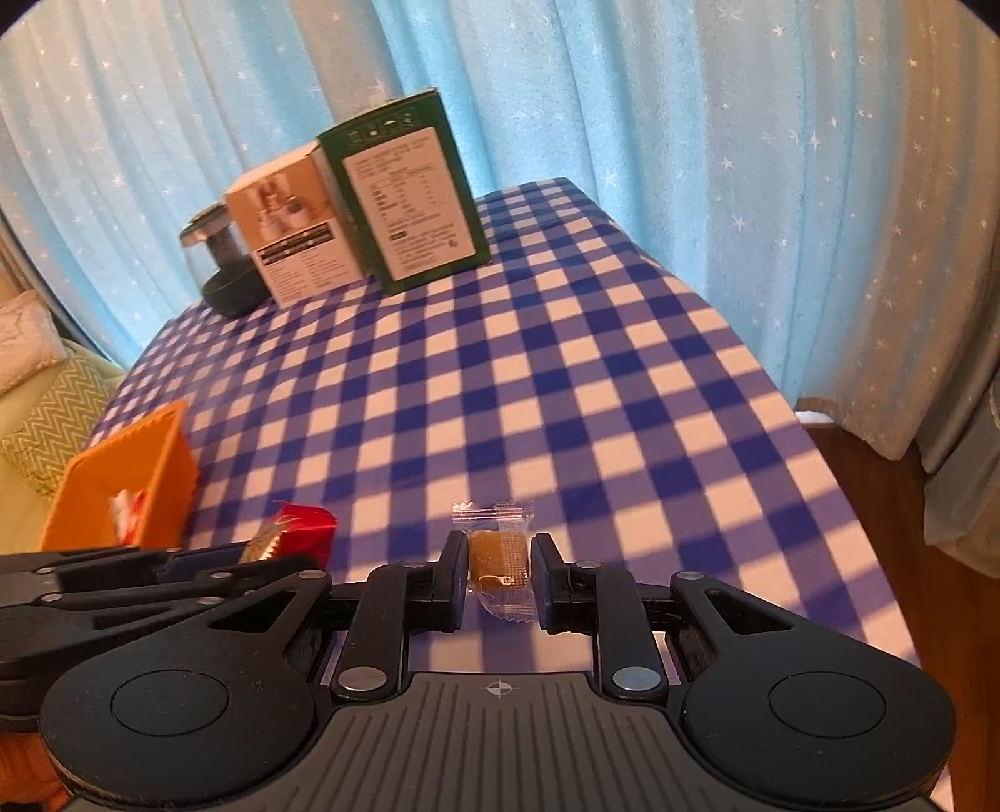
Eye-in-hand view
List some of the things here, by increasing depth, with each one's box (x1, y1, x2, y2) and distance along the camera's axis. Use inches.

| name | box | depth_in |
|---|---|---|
| red snack packet | [271, 503, 338, 570] | 6.9 |
| red snack packet | [109, 490, 147, 545] | 13.7 |
| green box | [318, 89, 490, 294] | 15.8 |
| brown cardboard box | [225, 142, 364, 307] | 19.0 |

